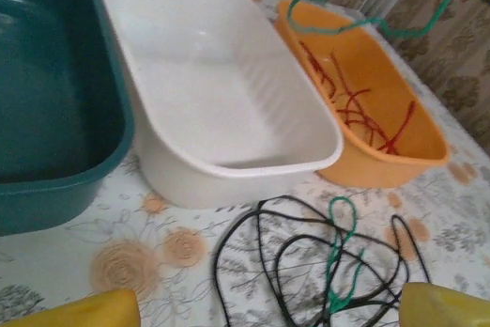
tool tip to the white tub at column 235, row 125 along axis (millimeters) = 261
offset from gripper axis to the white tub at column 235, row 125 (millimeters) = left by 28, down by 41
